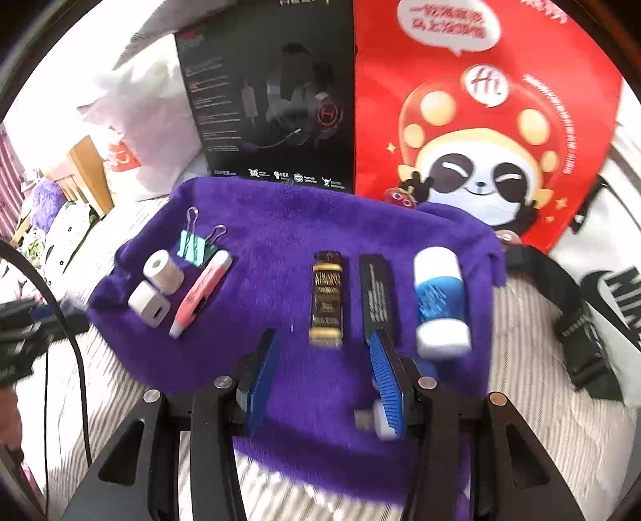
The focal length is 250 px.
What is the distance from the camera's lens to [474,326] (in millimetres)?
144

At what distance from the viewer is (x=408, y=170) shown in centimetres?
19.1

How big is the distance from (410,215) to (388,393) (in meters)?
0.153

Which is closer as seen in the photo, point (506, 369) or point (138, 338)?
point (506, 369)

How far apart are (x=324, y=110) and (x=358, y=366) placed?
0.218 m

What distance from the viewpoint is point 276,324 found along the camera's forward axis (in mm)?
180

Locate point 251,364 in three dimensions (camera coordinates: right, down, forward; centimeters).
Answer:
(-2.8, 3.5, 8.6)

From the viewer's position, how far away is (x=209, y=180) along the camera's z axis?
253 mm

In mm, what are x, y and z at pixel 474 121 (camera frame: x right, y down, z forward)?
(113, -114, 135)

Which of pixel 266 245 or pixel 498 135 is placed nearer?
pixel 498 135

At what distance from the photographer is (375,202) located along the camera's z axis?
20.4 centimetres

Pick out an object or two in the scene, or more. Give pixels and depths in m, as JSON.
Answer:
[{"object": "fuzzy purple towel", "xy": [281, 225], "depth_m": 0.239}]

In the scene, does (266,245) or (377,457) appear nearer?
(377,457)

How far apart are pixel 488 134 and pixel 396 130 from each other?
0.250 feet

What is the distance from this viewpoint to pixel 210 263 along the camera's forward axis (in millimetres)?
203

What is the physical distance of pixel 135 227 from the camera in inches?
11.02

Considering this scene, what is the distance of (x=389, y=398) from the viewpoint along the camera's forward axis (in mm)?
81

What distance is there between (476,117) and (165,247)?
0.322m
